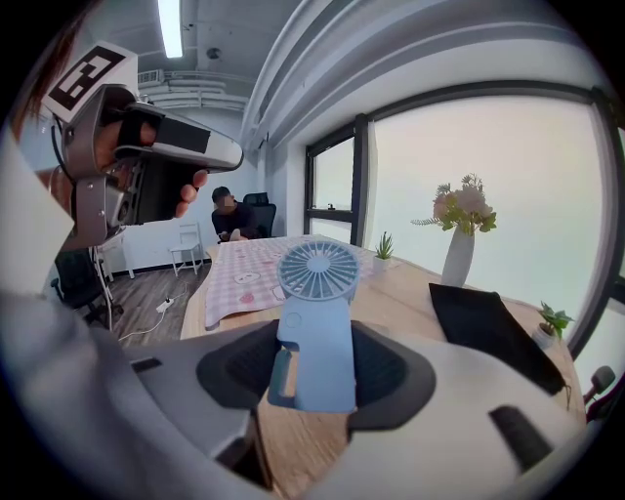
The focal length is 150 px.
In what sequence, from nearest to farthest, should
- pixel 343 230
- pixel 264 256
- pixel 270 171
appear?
pixel 264 256, pixel 343 230, pixel 270 171

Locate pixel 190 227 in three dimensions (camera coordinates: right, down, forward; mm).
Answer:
(-2105, -379, 2032)

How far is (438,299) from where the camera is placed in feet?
0.98

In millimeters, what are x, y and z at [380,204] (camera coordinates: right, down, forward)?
(516, -361, 1102)

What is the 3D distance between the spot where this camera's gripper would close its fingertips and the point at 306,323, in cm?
1.9

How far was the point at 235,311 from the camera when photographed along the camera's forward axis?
27.6 cm

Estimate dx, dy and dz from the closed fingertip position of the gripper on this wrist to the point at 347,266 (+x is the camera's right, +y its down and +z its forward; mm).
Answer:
(32, -40, 8)

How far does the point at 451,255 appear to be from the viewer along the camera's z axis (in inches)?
13.02

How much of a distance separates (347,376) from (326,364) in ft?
0.04

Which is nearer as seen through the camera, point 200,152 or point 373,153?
point 200,152

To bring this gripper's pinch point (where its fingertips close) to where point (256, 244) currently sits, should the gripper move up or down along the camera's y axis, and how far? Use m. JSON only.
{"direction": "up", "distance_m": 0.082}

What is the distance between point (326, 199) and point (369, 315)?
1.57 m

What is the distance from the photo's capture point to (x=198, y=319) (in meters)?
0.24

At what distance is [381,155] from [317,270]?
1284 mm

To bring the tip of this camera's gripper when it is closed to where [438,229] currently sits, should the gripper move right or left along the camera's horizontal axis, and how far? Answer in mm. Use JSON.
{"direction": "right", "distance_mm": 761}

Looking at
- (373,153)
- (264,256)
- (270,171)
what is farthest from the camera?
(270,171)

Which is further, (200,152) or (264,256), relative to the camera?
(264,256)

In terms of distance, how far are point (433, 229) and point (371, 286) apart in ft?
2.38

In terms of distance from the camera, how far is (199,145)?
80mm

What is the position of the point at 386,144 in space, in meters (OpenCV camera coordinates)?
(0.546, -0.822, 0.940)

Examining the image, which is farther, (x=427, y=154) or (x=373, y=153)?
(x=373, y=153)

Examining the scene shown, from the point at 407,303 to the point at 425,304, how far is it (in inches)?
1.93

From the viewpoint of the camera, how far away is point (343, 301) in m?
0.10

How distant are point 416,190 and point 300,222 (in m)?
1.44

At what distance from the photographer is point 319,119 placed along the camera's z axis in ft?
3.58

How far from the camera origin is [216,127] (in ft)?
5.89

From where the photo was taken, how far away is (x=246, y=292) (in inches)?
14.01
